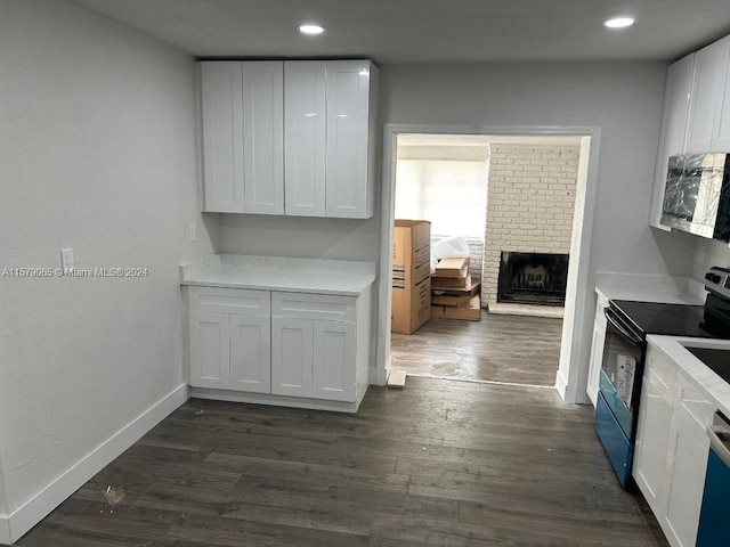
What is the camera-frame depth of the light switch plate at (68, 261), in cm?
253.1
